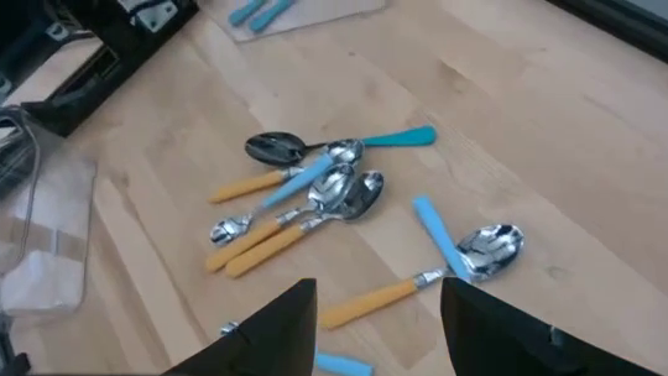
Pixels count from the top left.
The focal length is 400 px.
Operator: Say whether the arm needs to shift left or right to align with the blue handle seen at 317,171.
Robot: I'd say left.
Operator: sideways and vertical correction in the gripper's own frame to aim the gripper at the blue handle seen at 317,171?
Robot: It's 0.034 m to the left and 0.038 m down in the gripper's frame.
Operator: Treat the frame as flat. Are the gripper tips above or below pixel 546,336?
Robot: In the frame, the gripper tips are above pixel 546,336.
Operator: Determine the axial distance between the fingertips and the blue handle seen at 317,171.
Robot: That'd be 0.310 m.
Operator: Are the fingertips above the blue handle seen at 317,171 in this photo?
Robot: No.
